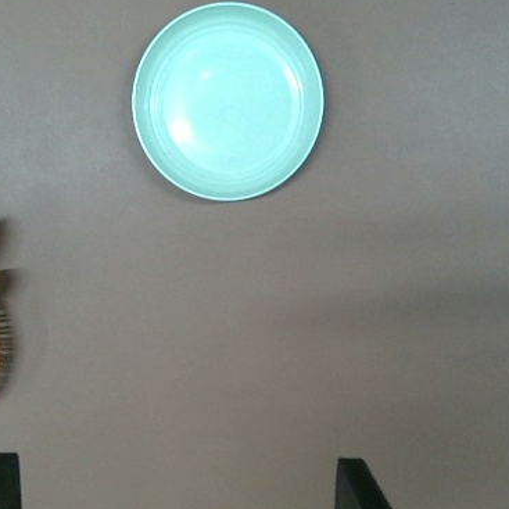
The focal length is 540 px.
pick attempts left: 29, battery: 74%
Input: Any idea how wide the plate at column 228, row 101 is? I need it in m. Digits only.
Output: 0.199
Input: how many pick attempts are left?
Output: 29 pick attempts
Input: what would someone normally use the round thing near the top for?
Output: it's normally used for serving or holding food.
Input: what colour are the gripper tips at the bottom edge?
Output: the gripper tips are black.
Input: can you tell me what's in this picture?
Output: a pale mint green plate sits on a plain greyish-brown surface, with dark gripper tips at the bottom and a blurry brown object partly in view at the left edge.
